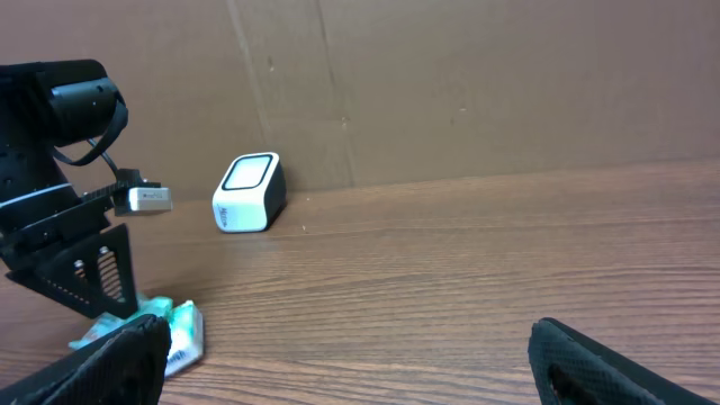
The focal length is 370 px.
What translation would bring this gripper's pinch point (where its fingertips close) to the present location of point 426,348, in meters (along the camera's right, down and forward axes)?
(0.060, 0.091, 0.217)

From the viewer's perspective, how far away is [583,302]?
1.071ft

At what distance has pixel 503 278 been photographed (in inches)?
14.72

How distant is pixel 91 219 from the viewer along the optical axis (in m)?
0.296

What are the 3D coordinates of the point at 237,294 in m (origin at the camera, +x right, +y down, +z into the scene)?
(-0.140, 0.110, 0.429)

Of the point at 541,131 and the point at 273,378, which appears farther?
the point at 541,131

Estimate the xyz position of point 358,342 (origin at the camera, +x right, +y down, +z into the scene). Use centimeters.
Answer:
(0.1, 12.9, 33.2)

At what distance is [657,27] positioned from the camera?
18.29 inches

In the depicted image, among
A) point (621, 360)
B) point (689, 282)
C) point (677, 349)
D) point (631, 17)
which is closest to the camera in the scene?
point (621, 360)

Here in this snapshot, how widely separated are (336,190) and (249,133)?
7.48 inches

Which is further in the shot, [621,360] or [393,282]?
[393,282]

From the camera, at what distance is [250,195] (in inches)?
21.50

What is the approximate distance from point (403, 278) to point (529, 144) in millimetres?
321

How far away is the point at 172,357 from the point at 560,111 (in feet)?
1.896

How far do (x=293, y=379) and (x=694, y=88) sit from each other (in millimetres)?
618

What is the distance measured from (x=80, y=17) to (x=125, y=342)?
2.572ft

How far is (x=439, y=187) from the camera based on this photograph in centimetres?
59.4

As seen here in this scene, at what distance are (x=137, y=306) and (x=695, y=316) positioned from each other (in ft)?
1.579

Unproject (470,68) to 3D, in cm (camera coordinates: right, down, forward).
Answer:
(16.7, -19.5, 53.2)

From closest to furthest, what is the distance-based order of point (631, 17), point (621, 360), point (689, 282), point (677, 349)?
point (621, 360)
point (677, 349)
point (689, 282)
point (631, 17)

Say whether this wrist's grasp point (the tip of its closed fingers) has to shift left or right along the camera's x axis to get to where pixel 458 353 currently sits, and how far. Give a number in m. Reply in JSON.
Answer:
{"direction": "right", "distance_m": 0.085}

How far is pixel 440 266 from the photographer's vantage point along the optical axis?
411mm

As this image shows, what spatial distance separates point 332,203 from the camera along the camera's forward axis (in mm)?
612

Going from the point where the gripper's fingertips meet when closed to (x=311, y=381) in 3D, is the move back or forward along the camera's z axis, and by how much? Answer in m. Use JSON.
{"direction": "forward", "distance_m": 0.207}

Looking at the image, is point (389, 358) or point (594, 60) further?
point (594, 60)

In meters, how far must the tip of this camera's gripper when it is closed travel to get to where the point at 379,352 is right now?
0.243

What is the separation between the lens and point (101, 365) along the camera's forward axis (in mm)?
68
